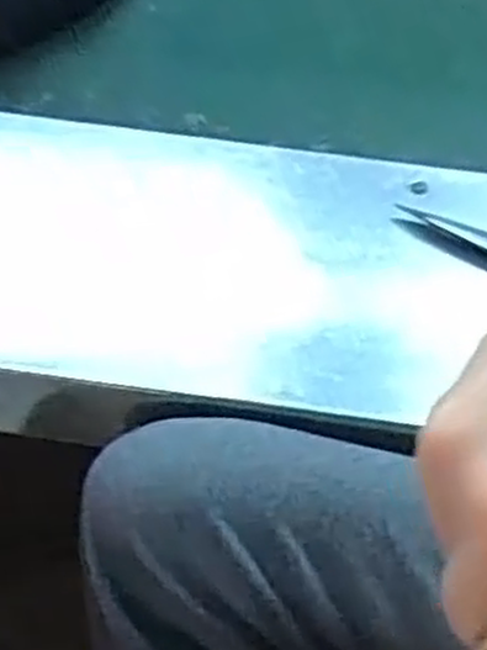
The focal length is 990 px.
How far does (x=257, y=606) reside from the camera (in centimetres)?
47.6

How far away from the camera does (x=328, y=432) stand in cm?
51.9

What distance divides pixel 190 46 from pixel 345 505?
1.762 feet

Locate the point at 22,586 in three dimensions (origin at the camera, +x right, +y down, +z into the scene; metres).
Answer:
(-0.224, 0.271, 1.032)

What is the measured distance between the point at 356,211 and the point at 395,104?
0.20 meters

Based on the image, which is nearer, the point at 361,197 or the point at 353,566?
the point at 353,566

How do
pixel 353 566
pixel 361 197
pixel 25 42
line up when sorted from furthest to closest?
1. pixel 25 42
2. pixel 361 197
3. pixel 353 566

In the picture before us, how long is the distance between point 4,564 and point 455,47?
663 mm

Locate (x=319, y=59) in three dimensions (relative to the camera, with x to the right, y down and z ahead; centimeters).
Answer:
(6.9, -22.9, 88.2)

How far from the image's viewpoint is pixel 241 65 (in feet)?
2.86

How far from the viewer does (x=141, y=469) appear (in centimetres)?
50.2

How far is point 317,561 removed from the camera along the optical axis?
45.7 centimetres

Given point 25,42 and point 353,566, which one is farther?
point 25,42

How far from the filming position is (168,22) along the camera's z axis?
0.89m

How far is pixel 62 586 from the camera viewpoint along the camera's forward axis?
104.3cm

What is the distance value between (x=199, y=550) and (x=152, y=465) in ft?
0.17

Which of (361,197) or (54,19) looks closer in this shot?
(361,197)

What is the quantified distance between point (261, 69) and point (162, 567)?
524 millimetres

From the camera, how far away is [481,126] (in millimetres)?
785

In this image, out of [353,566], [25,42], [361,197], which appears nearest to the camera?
[353,566]

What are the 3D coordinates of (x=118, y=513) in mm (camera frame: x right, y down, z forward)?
(-60, 94, 491)

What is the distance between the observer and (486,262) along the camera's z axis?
60.4 cm
